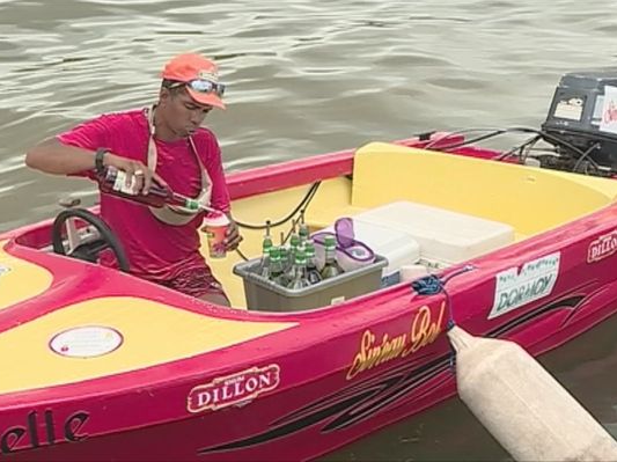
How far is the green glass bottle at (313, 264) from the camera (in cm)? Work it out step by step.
Edges: (306, 240), (315, 283)
Physical size: about 17.4 cm
Size in the image = sqrt((315 - 306)^2 + (283 - 240)^2) = 44 px
Focal length: about 1230 px
Depth = focal length * physical size / size in the image = 1230 * 17.4 / 44 = 486.4 cm
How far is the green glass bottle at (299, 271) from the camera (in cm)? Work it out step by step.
Edges: (298, 249), (298, 288)
Physical size: about 15.3 cm
Size in the image = 288 - 249 = 39 px
Depth = focal length * physical size / size in the image = 1230 * 15.3 / 39 = 482.5 cm
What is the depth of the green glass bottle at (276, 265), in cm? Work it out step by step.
Edges: (275, 246), (277, 277)
Physical size: about 12.3 cm
Size in the image = sqrt((277 - 275)^2 + (277 - 246)^2) = 31 px
Depth = focal length * physical size / size in the image = 1230 * 12.3 / 31 = 488.0 cm
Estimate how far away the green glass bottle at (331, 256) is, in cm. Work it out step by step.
Edges: (325, 235), (332, 277)
Physical size: about 16.7 cm
Size in the image = sqrt((332 - 325)^2 + (277 - 235)^2) = 43 px
Depth = focal length * physical size / size in the image = 1230 * 16.7 / 43 = 477.7 cm
